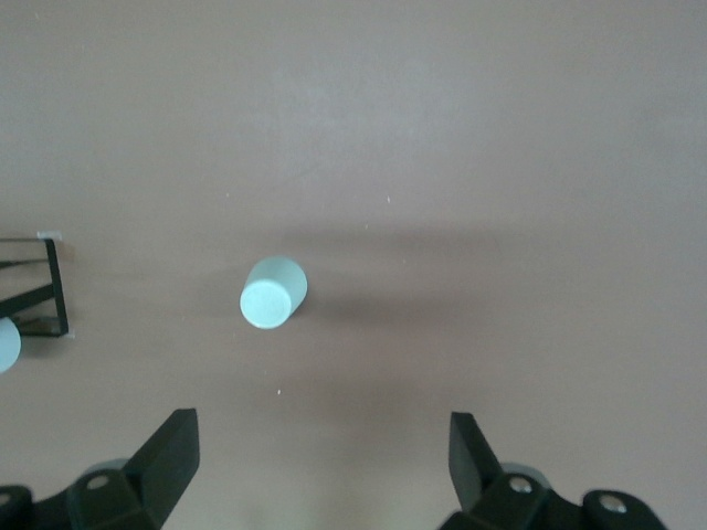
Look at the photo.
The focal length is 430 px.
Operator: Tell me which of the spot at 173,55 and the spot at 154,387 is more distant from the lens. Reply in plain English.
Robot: In terms of distance to the camera, between the spot at 173,55 and the spot at 154,387 the larger belongs to the spot at 154,387.
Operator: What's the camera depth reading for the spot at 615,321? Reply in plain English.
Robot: Relative to the camera, the spot at 615,321 sits at a depth of 21.7 inches.
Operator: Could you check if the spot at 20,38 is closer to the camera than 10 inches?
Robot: No
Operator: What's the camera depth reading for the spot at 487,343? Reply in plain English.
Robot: The spot at 487,343 has a depth from the camera of 22.1 inches.
